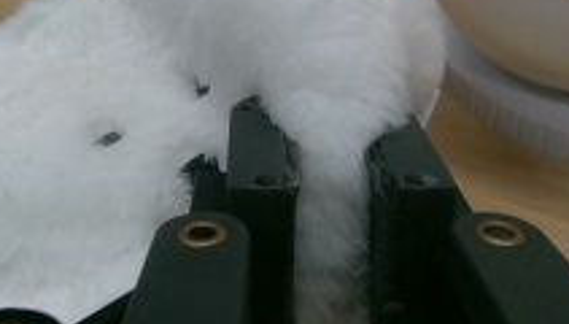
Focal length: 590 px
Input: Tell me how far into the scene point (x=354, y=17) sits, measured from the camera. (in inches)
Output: Depth: 4in.
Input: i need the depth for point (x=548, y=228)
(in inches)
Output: Estimated at 8in.
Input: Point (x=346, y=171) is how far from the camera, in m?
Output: It's roughly 0.08m from the lens.
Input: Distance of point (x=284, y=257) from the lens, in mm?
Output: About 77mm from the camera.
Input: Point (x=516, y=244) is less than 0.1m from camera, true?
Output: Yes
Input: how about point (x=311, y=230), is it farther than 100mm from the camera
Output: No
